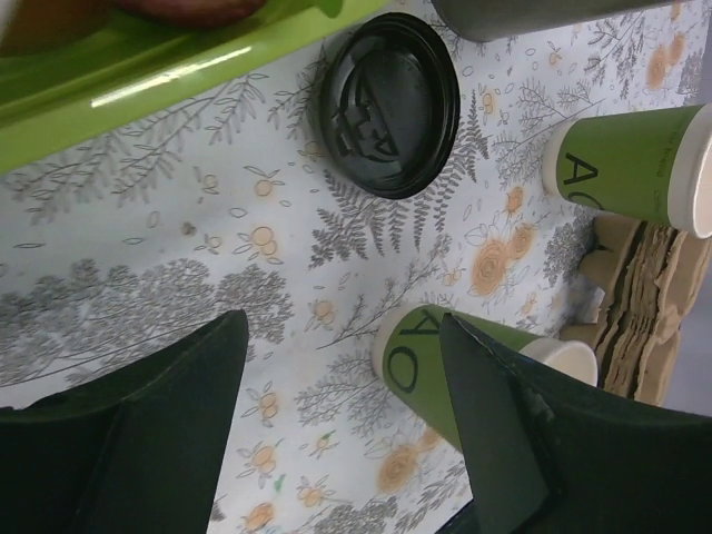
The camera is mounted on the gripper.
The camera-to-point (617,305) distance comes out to 39.1 cm.
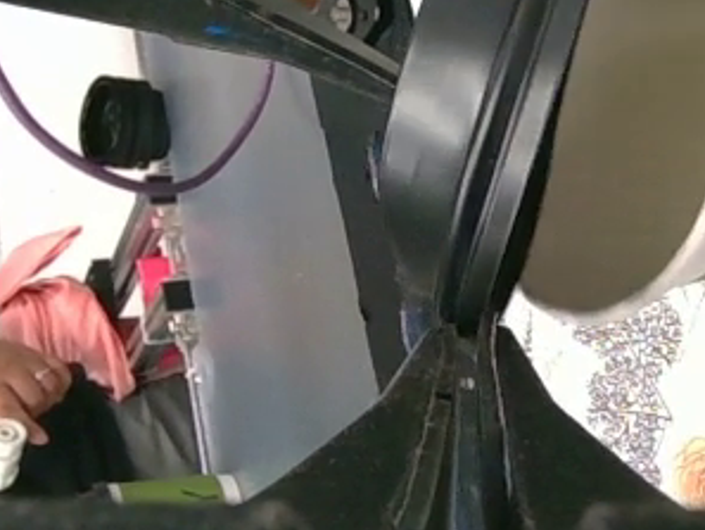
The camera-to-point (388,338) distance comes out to 50.7 cm.
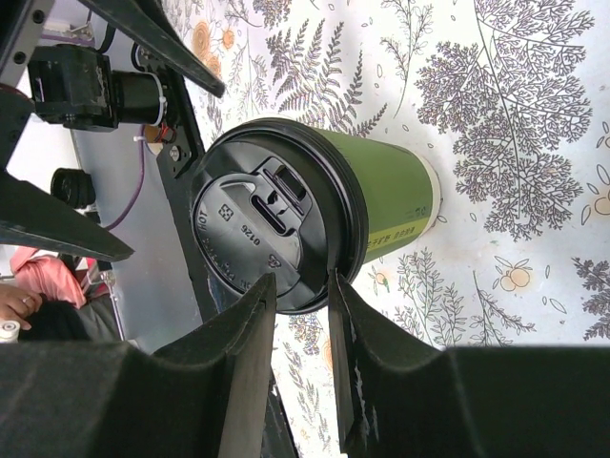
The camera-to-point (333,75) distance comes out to 27.7 cm.
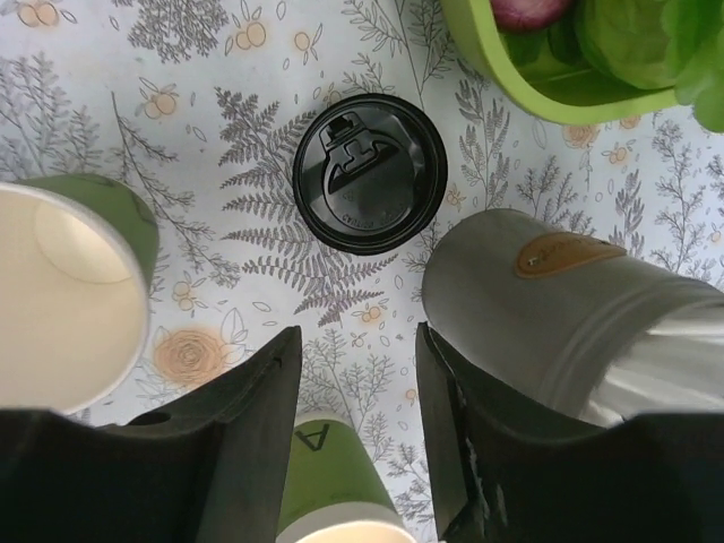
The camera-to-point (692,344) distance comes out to 16.7 cm.
